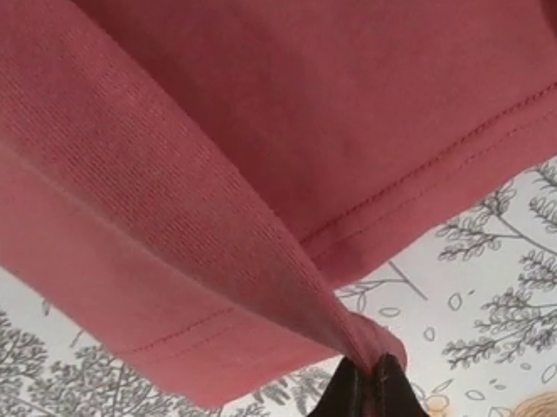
**Point (179, 187): more than 60 millimetres from the lens or not?**
yes

**Point (39, 197): more than 90 millimetres from the lens or not?**
yes

**Point (374, 153): more than 400 millimetres from the lens or not?**
no

**Point (238, 374): more than 100 millimetres from the lens or not?**
yes

